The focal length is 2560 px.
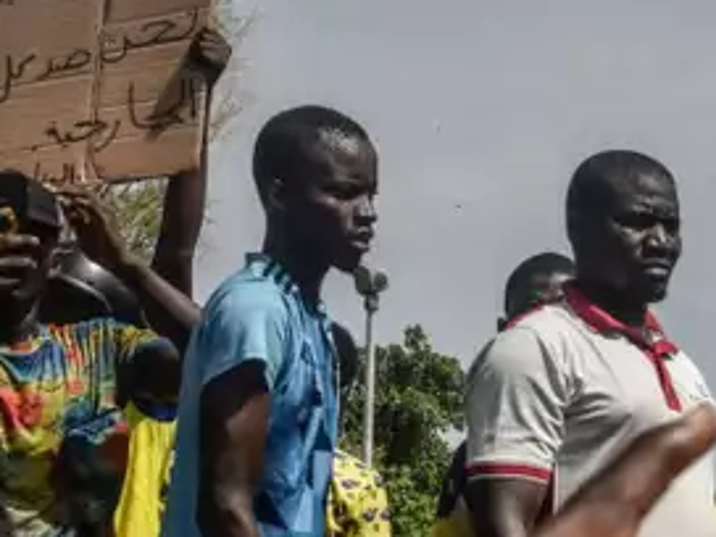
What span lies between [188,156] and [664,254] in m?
1.13

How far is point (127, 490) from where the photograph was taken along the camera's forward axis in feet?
15.3

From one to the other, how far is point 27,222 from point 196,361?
507mm

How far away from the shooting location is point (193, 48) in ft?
17.0

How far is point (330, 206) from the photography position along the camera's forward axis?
4.27 m

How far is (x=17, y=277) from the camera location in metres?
4.32

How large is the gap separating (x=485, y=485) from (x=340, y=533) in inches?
23.6

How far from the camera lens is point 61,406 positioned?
14.3ft

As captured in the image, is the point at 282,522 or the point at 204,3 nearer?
the point at 282,522

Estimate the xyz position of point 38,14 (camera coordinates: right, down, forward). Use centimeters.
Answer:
(-69, -55, 562)

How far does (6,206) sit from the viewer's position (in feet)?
14.3

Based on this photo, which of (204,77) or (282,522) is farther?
(204,77)

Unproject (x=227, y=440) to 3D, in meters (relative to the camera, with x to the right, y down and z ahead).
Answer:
(-0.20, 0.26, 3.90)

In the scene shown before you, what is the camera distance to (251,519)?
3.88 metres

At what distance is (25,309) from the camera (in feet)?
14.4

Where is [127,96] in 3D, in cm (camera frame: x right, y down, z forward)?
(-47, -35, 526)

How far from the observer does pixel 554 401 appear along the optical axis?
4023 millimetres

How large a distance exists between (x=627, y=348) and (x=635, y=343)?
3 centimetres

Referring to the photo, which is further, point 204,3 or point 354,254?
point 204,3

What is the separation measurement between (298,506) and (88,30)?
1.69 m

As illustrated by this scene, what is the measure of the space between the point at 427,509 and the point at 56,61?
1152 cm
